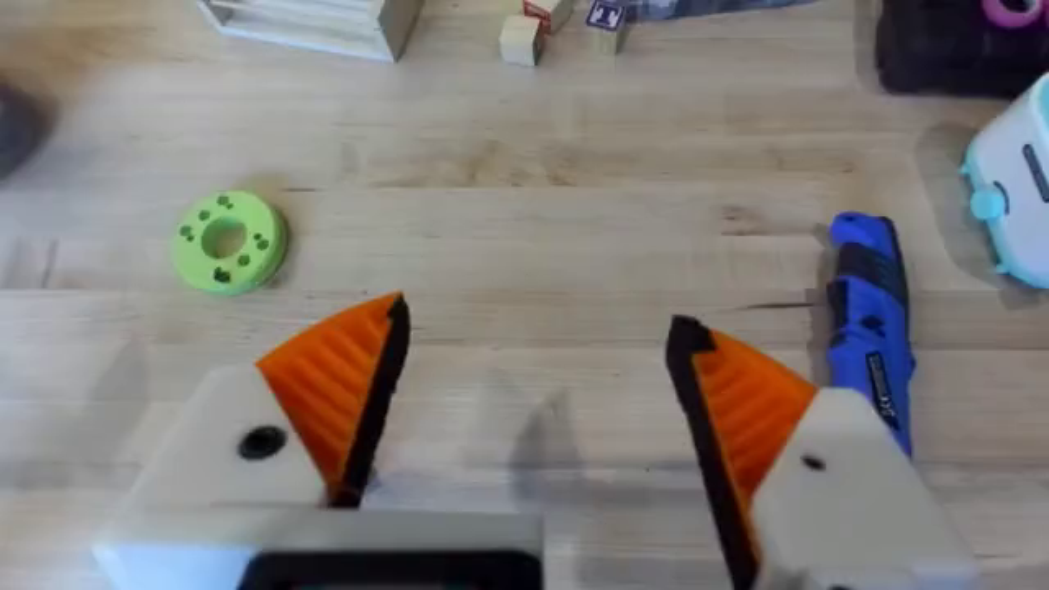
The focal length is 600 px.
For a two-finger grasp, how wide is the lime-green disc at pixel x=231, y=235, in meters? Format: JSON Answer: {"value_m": 0.091}
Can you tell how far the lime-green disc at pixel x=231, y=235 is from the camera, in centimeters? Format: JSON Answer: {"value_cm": 50.1}
